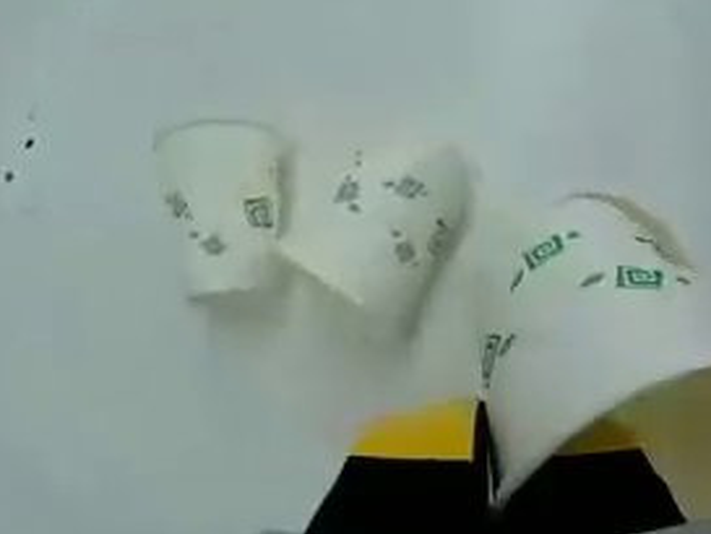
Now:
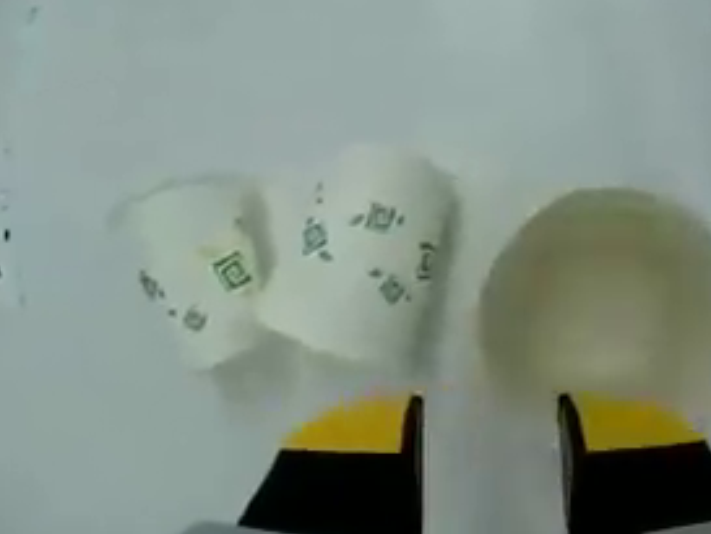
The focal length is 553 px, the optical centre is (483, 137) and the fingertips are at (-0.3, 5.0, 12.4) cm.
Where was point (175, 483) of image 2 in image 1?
[145, 412]
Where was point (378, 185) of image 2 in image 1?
[413, 161]
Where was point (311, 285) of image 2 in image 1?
[336, 232]
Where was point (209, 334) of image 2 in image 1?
[223, 262]
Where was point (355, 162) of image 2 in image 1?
[390, 138]
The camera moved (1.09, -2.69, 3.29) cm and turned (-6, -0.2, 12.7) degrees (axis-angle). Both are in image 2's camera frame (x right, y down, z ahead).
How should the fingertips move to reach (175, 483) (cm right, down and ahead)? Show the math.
In image 1: (145, 412)
Lens distortion: too large to triangulate
Depth by eye ≈ 23.5 cm
Right of the camera ≈ -17.7 cm
Down from the camera ≈ 19.9 cm
From the fingertips = (right, down, depth) - fingertips = (-17.7, 19.9, 23.5) - (-0.3, 5.0, 12.4) = (-17.4, 14.9, 11.1) cm
Is that point where the fingertips would close? no
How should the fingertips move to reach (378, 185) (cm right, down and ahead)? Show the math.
In image 1: (413, 161)
Lens distortion: small
With the camera's turn undone = (413, 161) rotated by (6, 0.2, -12.7) degrees = (416, 118)
Shift in y = 118 - 185 = -67 px
Pixels from centre = 118 - 137 = -19 px
Depth = (focal length × move down - pixels from centre × move ahead) / shift = (553 × (-2.69) - (-19) × 3.29) / (-67) = (-1487.57 - (-62.51)) / (-67) = -1425.06 / (-67) = 21.3 cm
Right of the camera = (x - centre x) × depth / focal length = (378 - 483) × 21.3 / 553 = -4.0 cm
Down from the camera = (y - centre y) × depth / focal length = (185 - 137) × 21.3 / 553 = 1.8 cm
From the fingertips = (right, down, depth) - fingertips = (-4.0, 1.8, 21.3) - (-0.3, 5.0, 12.4) = (-3.7, -3.2, 8.9) cm
Is that point where the fingertips would close? no
